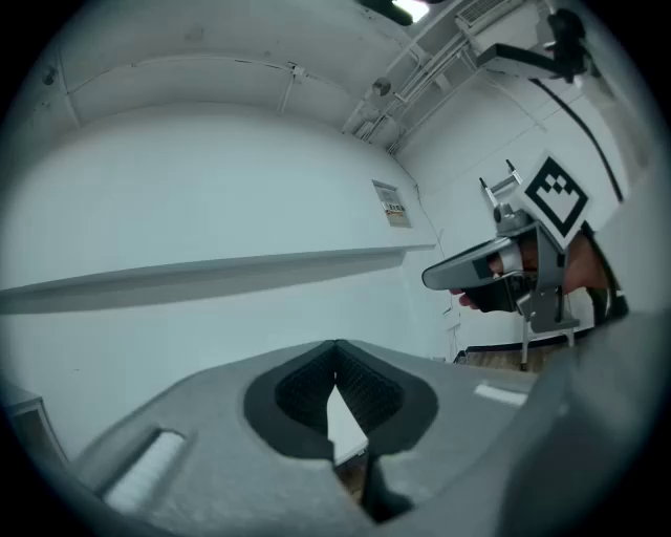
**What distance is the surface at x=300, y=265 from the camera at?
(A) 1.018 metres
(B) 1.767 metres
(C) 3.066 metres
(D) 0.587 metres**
A

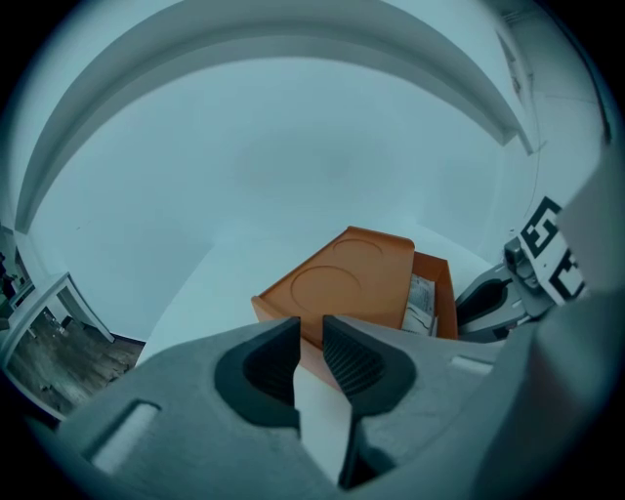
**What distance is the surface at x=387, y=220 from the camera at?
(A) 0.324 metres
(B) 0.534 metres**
B

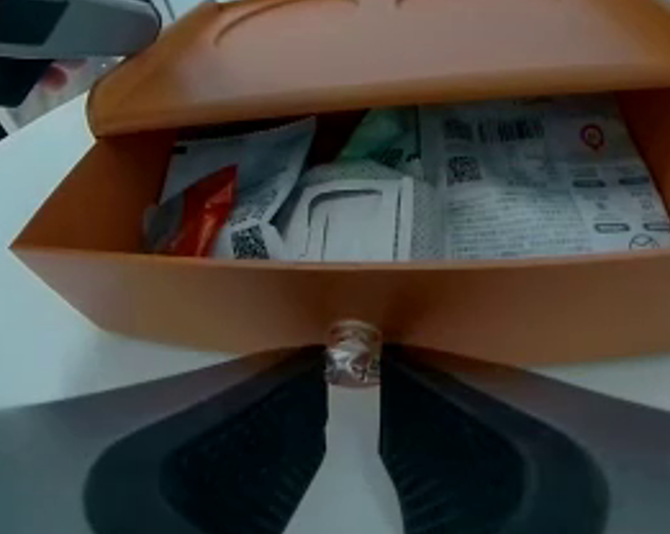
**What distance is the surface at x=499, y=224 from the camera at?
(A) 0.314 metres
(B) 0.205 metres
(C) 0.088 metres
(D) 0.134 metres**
D

